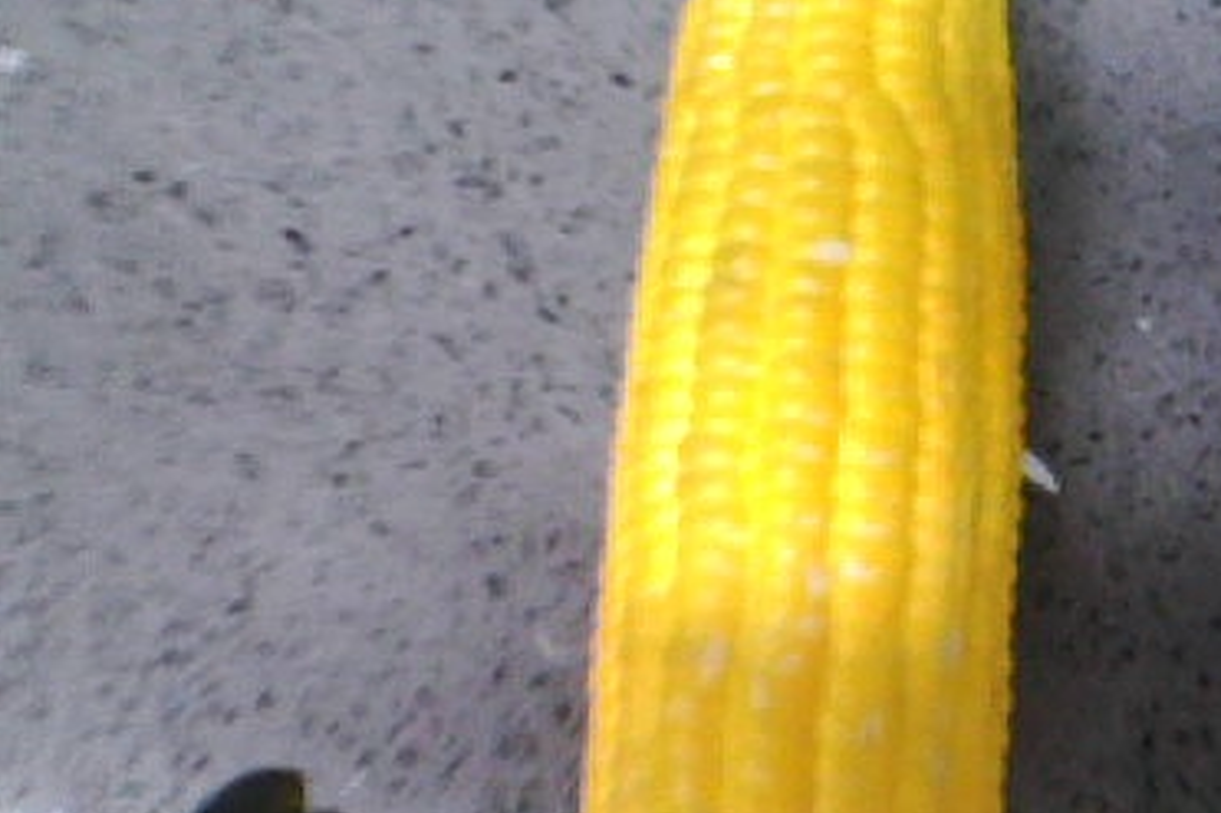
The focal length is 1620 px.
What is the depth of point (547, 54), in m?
0.23
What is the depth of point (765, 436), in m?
0.17
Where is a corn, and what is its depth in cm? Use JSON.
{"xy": [804, 620], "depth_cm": 16.8}
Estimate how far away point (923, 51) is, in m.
0.19
